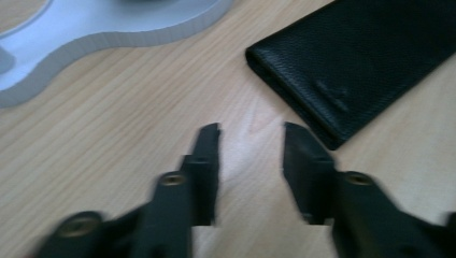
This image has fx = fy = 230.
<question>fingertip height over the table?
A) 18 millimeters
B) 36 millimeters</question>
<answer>B) 36 millimeters</answer>
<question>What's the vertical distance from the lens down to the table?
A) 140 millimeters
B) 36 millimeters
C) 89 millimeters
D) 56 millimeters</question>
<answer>A) 140 millimeters</answer>
